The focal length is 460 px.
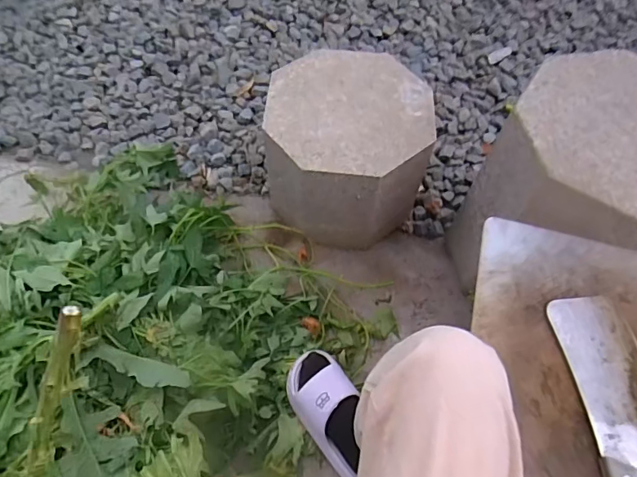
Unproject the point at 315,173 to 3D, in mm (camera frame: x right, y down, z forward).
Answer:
(-4, -102, 718)

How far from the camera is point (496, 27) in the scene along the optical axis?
4.093 feet

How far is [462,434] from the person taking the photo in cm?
33.2

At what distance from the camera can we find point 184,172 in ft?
3.341

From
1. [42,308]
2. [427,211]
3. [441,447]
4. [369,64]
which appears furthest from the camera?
[427,211]

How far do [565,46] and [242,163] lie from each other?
3.002 ft

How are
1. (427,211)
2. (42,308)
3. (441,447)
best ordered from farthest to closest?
(427,211), (42,308), (441,447)

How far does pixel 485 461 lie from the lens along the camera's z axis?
32.8cm

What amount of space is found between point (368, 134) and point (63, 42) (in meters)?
0.961

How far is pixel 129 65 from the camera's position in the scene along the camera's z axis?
1168 millimetres

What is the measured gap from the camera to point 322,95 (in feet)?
2.595

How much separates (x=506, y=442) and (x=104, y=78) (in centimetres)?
119.4

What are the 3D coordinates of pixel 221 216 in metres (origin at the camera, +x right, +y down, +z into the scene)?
(-0.180, -0.040, 0.848)

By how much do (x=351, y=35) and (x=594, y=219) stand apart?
34.44 inches

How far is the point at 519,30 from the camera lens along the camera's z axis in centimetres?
123.9

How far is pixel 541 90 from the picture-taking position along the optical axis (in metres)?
0.621

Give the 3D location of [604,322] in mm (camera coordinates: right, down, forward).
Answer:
(321, 94, 512)

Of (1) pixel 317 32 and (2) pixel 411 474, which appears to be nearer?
(2) pixel 411 474

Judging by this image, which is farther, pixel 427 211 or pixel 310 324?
pixel 427 211

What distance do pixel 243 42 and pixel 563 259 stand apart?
3.225 feet

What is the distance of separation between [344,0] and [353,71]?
0.602 meters

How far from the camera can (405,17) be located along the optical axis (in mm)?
1260

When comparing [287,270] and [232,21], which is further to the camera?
[232,21]
